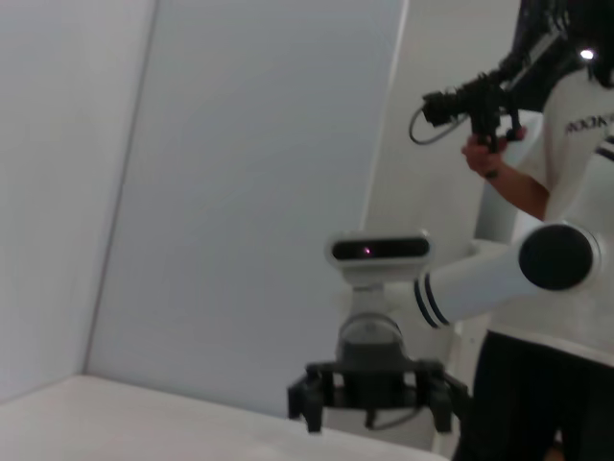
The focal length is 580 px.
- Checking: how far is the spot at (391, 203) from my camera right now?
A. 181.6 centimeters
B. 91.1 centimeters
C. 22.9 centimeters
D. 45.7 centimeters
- A
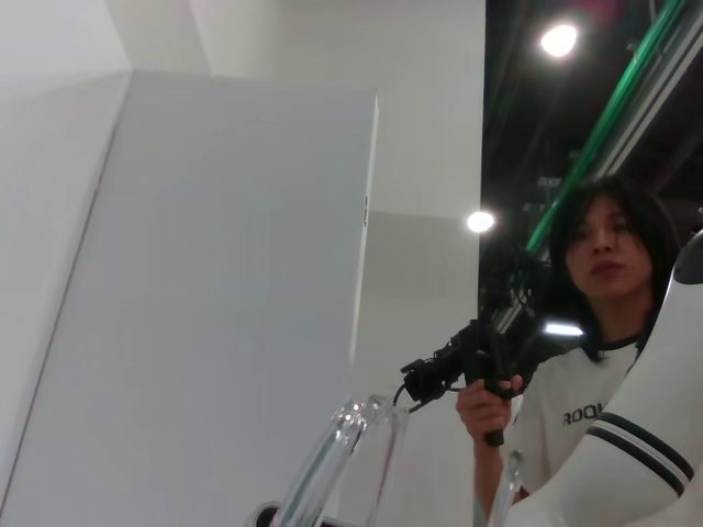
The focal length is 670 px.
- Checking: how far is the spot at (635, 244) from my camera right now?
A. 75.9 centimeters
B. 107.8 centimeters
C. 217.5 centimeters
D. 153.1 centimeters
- B
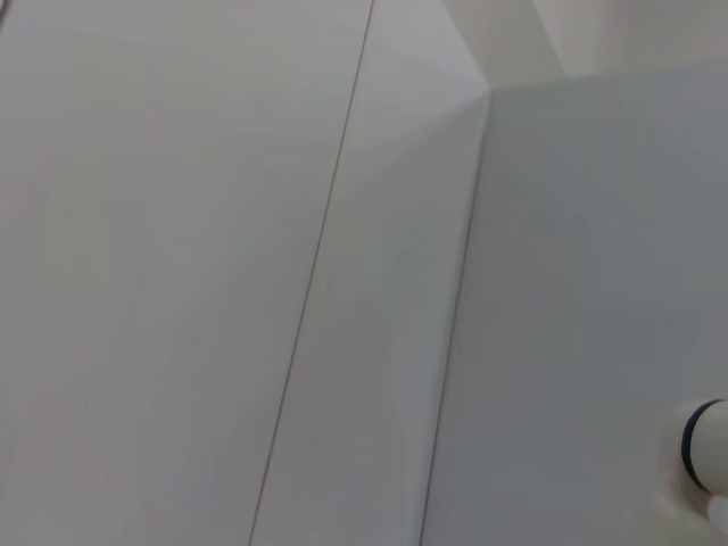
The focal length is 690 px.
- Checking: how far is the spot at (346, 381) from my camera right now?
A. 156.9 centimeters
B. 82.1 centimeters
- B
